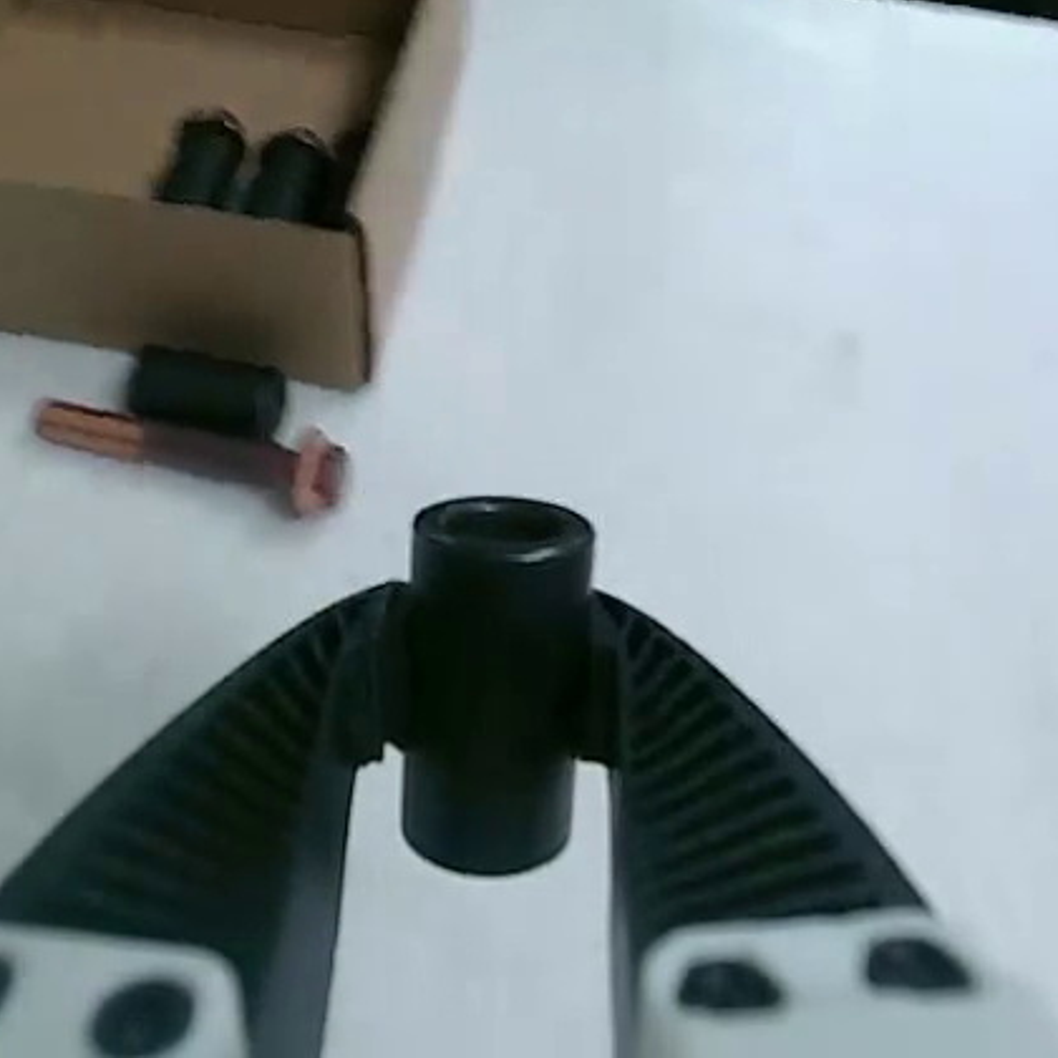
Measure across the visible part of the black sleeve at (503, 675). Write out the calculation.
True span ≈ 4.5 cm
Endpoints: (503, 497), (503, 875)
Apparent span = 875 − 497 = 378 px
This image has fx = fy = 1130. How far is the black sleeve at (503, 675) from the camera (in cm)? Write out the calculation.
Depth = focal length × true span / apparent span = 1130 × 4.5 / 378 = 13.5 cm
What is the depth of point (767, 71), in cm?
39.8
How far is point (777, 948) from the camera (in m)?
0.079
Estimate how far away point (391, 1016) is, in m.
0.199
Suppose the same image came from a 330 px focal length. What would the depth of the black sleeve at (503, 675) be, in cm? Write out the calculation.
Depth = focal length × true span / apparent span = 330 × 4.5 / 378 = 3.9 cm
